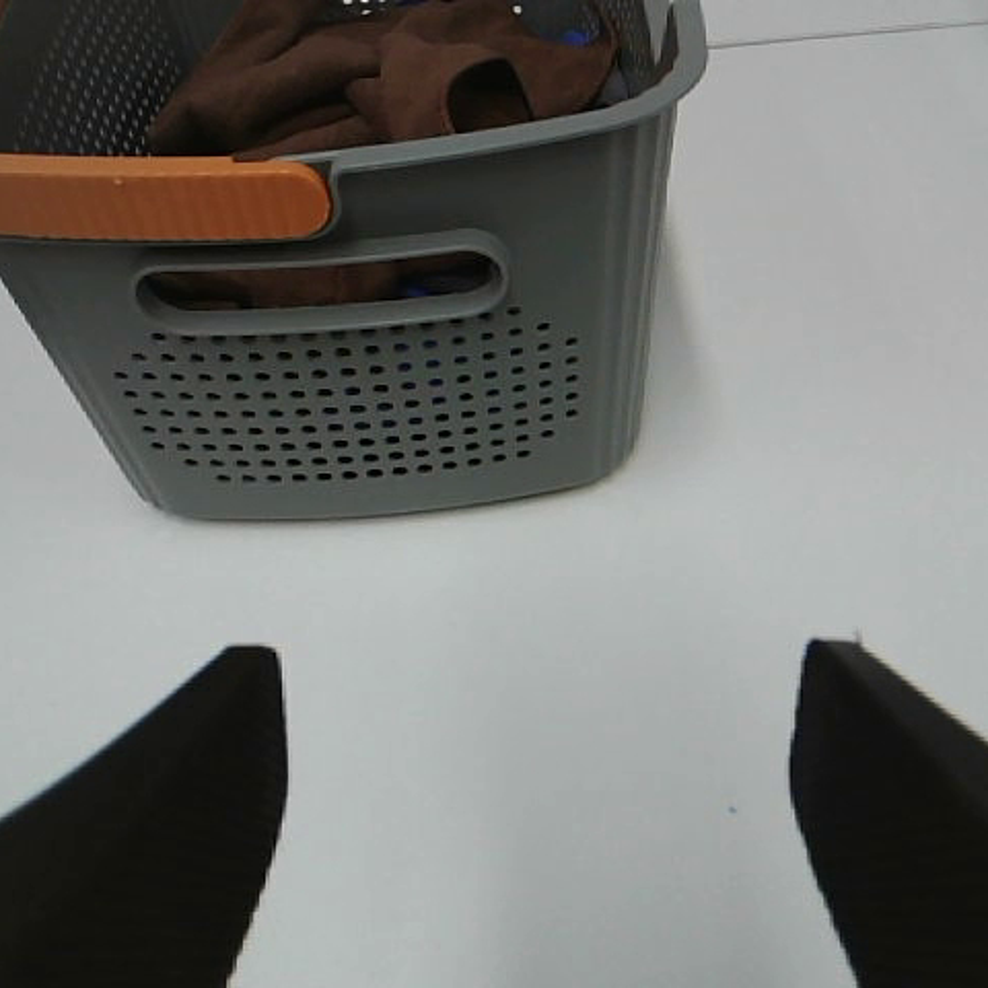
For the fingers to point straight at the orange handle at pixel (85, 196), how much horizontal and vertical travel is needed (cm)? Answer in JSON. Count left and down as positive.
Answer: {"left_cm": 12.8, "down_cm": -3.5}
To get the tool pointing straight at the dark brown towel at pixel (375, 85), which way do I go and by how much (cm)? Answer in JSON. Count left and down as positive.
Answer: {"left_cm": 6.1, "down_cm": -6.3}
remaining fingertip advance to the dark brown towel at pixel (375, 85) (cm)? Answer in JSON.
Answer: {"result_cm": 34.4}
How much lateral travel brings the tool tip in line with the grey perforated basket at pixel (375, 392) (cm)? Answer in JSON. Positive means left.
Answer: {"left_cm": 5.6}
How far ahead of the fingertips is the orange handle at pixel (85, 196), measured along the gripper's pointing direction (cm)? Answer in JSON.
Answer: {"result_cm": 20.6}
